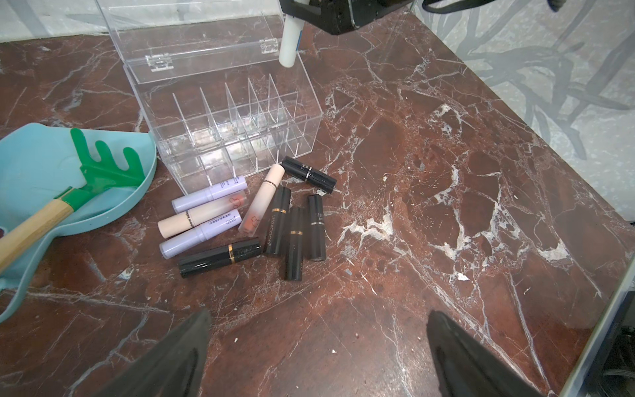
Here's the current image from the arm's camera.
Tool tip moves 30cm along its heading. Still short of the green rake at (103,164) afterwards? Nope.
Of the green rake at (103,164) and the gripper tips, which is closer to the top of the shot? The green rake at (103,164).
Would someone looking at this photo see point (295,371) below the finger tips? Yep.
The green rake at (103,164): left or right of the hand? left
